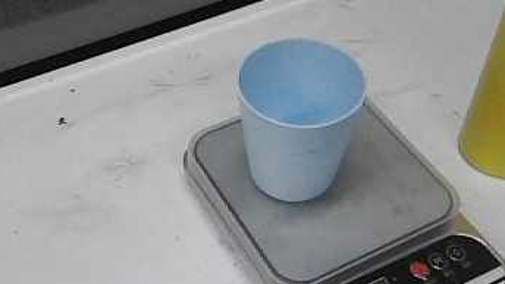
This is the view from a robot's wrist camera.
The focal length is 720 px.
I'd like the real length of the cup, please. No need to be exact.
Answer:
100 millimetres
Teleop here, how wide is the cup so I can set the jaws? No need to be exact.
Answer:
63 millimetres
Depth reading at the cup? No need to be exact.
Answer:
453 millimetres
